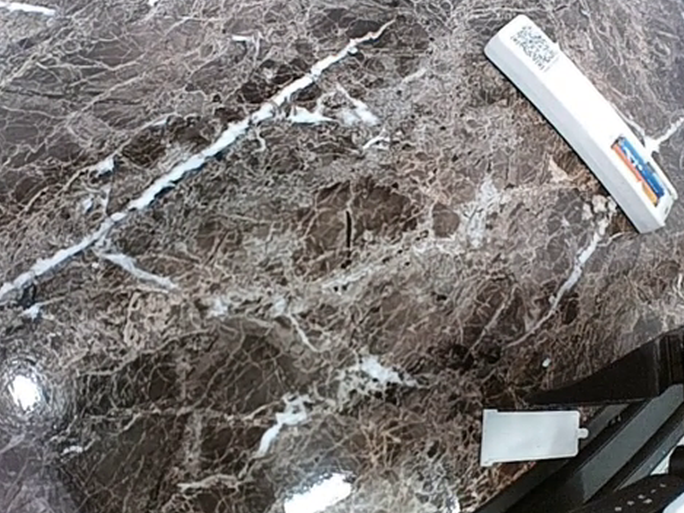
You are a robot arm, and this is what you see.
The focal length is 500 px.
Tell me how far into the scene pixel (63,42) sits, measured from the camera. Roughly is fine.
Close to 21 cm.

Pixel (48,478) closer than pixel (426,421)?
yes

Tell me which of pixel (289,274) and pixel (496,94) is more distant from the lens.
Looks like pixel (496,94).

